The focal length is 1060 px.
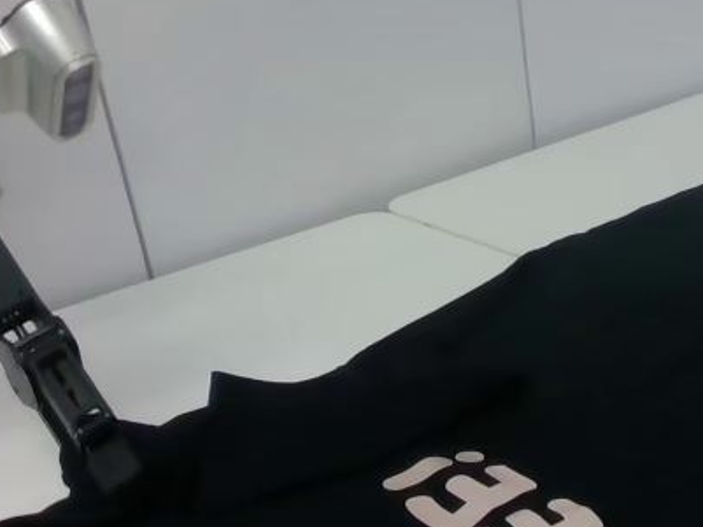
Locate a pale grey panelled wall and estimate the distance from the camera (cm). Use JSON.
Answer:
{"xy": [342, 32], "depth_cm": 86.8}

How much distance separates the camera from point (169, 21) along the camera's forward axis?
0.800m

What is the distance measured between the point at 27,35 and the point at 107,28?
0.770ft

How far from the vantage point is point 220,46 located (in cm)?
82.2

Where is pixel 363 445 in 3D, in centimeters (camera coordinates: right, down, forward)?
(0.6, 8.9, 51.6)

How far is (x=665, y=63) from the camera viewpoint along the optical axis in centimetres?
103.6

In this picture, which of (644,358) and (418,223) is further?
(418,223)

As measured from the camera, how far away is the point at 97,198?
0.807 m

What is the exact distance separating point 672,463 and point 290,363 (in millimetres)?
254

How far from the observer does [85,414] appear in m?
0.494

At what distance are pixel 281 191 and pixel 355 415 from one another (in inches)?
14.49

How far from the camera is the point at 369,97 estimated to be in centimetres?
89.4

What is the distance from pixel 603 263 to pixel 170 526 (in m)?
0.338

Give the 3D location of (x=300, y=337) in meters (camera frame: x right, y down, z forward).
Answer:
(-0.032, 0.047, 0.674)

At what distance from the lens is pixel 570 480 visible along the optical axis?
461 millimetres

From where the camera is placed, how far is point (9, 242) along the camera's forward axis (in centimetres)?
78.6

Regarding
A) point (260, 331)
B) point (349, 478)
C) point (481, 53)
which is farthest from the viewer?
point (481, 53)

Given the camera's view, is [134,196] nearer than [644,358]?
No
